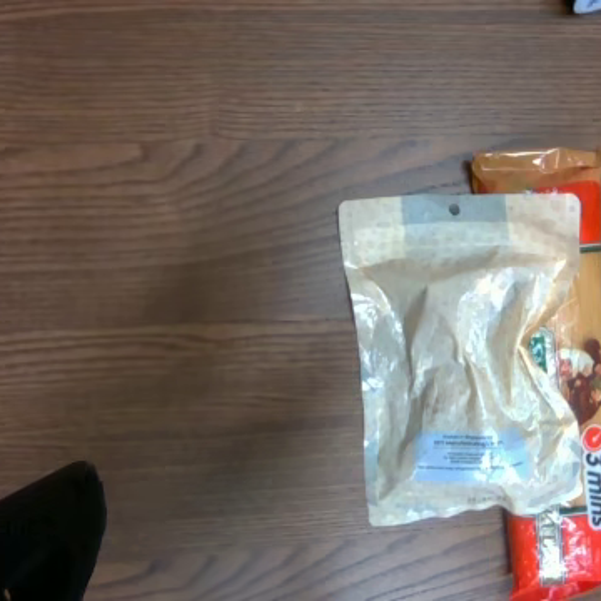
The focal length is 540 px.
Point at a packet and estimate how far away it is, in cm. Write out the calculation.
Pixel: (463, 261)
Edge pixels: (457, 196), (484, 506)
Apparent size = √((484 − 457)² + (506 − 196)²) = 311 px
Actual size ≈ 21.6 cm
Distance from the camera = focal length × actual size ÷ apparent size = 540 × 21.6 ÷ 311 = 37.5 cm
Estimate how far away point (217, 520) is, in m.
0.379
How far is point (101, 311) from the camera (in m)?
0.365
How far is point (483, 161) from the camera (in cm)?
37.8
